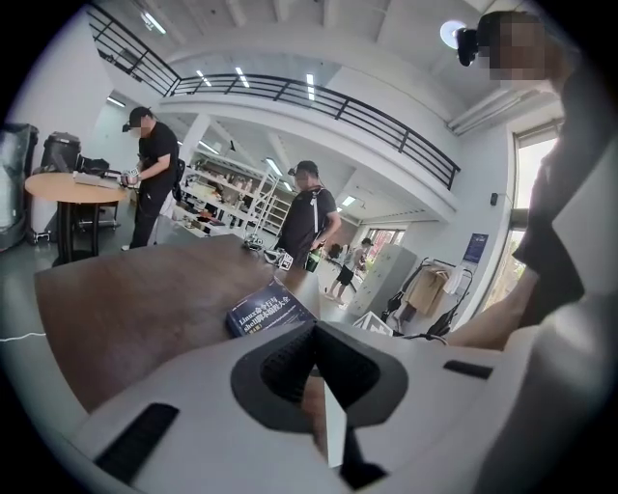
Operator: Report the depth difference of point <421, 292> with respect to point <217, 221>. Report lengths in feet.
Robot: About -3.1 feet
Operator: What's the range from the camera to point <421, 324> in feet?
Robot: About 5.9 feet
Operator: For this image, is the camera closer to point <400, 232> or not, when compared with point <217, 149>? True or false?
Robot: False
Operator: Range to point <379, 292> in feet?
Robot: About 9.1 feet
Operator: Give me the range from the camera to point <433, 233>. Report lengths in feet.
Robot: About 8.1 feet
